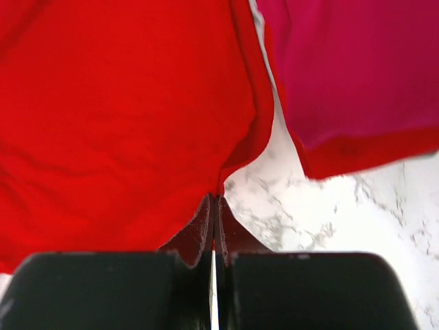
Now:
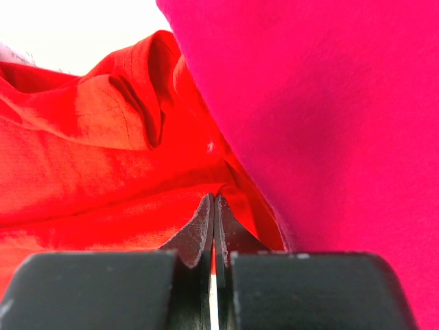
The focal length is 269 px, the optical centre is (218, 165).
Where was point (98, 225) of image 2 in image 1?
[98, 102]
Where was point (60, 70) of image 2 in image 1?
out of view
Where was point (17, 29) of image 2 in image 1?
out of view
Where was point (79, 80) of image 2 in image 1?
out of view
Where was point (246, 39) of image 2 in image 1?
out of view
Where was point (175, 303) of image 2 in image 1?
on the gripper
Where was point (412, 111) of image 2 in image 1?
out of view
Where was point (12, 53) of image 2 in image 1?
out of view
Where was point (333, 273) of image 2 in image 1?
on the gripper
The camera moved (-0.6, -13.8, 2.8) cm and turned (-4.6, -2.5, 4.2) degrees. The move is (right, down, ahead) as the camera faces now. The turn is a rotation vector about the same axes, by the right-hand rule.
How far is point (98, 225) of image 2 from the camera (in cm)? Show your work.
Match in image 1: (98, 102)
Lens distortion: small
Corrected for the turn = (98, 102) rotated by (4.6, 2.5, -4.2) degrees = (104, 89)
Parallax in y = 89 - 225 = -136 px
Pixels from centre = 89 - 165 = -76 px
Depth = (focal length * move down - pixels from centre * move ahead) / parallax = (269 * (-13.8) - (-76) * 2.8) / (-136) = (-3712.2 - (-212.8)) / (-136) = -3499.4 / (-136) = 25.7 cm
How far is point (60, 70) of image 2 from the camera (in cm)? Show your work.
Match in image 1: out of view, so can't triangulate
Depth: about 23.2 cm
